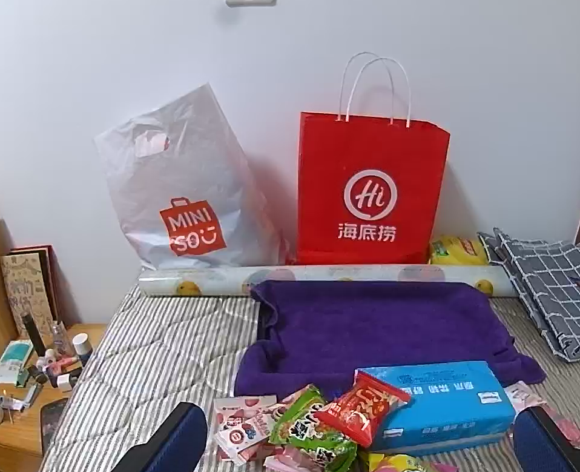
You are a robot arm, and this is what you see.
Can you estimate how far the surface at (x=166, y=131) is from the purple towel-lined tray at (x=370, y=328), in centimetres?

About 39.4 centimetres

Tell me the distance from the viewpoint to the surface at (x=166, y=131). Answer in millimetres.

About 473 millimetres

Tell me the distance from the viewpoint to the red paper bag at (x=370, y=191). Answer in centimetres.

About 58.4 centimetres

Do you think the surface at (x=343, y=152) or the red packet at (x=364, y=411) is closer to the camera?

The red packet at (x=364, y=411)

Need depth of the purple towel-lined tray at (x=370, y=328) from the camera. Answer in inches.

About 20.0 inches

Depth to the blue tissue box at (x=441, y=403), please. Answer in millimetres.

About 305 millimetres

